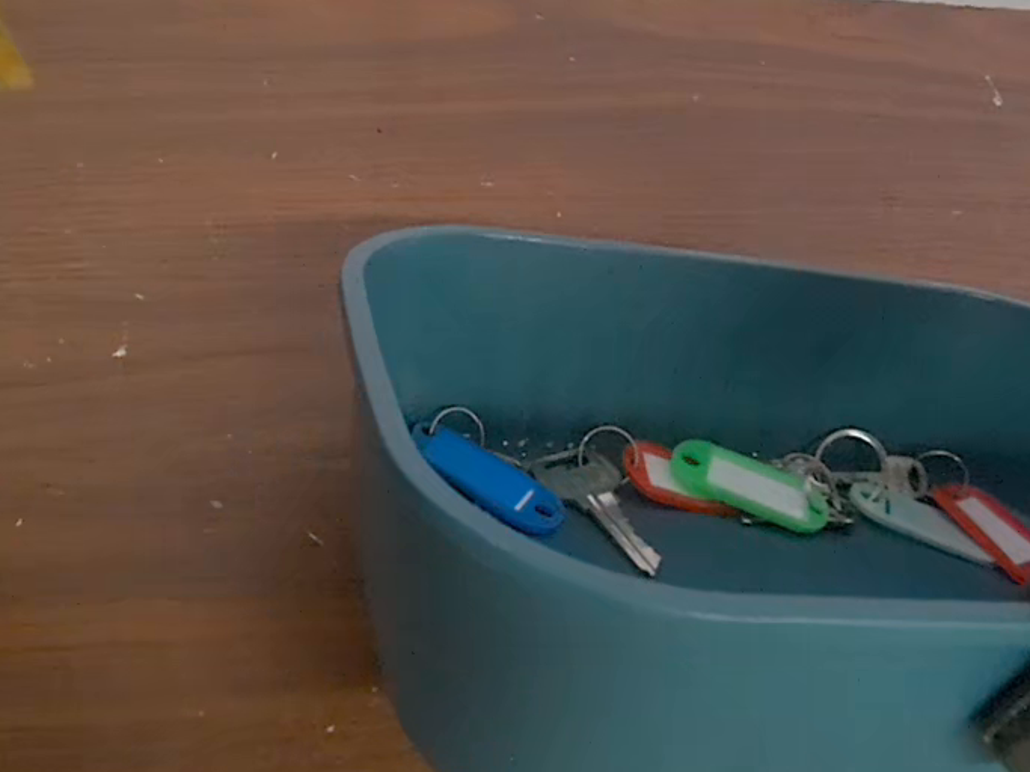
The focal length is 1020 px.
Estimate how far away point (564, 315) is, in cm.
29.3
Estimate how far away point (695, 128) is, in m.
0.422
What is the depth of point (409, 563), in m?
0.178
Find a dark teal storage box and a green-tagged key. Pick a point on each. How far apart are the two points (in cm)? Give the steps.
Dark teal storage box: pixel (727, 706), depth ≈ 16.5 cm
Green-tagged key: pixel (717, 474), depth ≈ 29.3 cm
Gap in the image plane ≈ 4.3 cm
Depth gap = 29.3 - 16.5 = 12.8 cm
Distance = √(gap in the image plane² + depth gap²) = √(4.3² + 12.8²) = 13.5 cm
